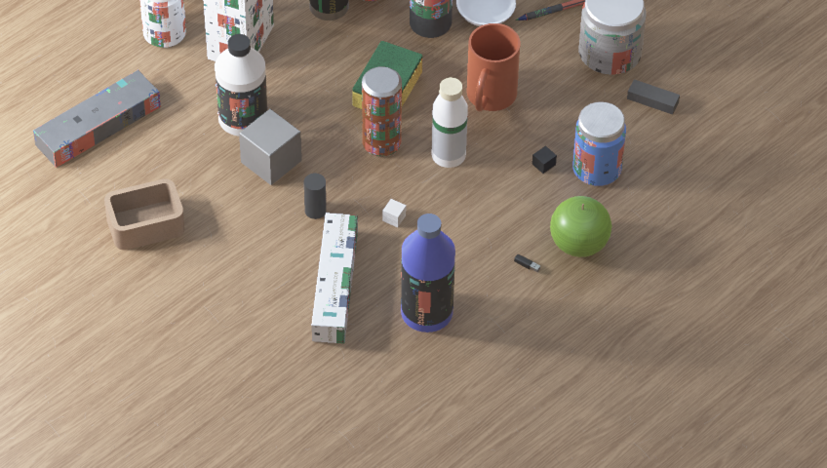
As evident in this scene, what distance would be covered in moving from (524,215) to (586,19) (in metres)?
0.300

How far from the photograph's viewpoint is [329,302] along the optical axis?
147.02 inches

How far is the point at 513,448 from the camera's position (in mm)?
3647

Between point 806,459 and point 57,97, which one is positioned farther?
point 57,97

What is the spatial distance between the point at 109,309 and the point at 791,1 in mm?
1083

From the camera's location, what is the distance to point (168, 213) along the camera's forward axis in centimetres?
386.3

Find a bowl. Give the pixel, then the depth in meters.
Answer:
[486, 11], 4.086 meters

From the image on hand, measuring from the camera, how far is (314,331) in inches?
146.64

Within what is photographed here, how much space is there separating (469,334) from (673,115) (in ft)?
1.538

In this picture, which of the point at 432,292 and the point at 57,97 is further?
the point at 57,97

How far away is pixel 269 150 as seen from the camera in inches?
151.60

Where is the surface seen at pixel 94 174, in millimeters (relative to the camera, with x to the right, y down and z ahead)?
(-432, -81, 3906)

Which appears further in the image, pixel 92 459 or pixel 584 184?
pixel 584 184

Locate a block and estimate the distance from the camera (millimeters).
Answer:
(652, 97), 3977 millimeters

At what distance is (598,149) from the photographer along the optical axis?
3.834m

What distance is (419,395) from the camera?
3694mm

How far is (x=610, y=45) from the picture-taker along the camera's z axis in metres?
3.967

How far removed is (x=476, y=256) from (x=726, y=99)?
44.4cm

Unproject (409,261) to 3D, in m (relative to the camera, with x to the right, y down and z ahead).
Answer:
(-0.006, 0.035, 3.654)
